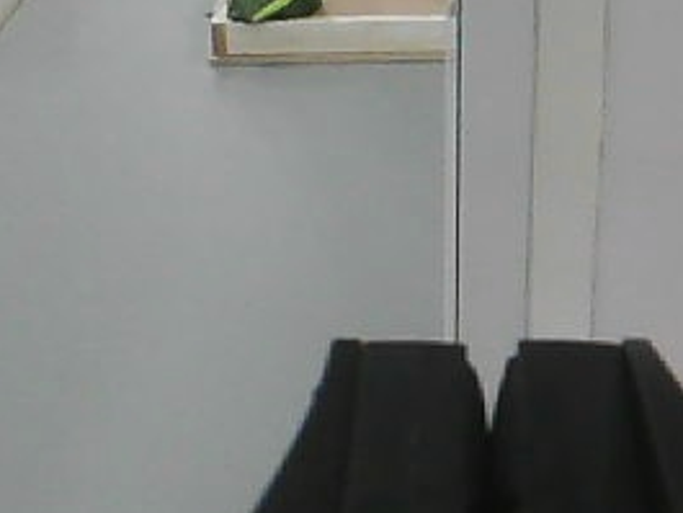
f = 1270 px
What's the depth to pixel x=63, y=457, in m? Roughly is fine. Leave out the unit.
1.6

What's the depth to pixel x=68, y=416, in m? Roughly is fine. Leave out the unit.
1.7

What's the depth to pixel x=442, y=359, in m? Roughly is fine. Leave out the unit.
0.1

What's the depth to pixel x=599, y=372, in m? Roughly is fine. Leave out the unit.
0.1

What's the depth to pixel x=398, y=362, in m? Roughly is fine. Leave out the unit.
0.1

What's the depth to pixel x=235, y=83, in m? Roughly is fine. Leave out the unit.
2.7

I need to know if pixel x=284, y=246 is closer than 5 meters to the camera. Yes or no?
yes

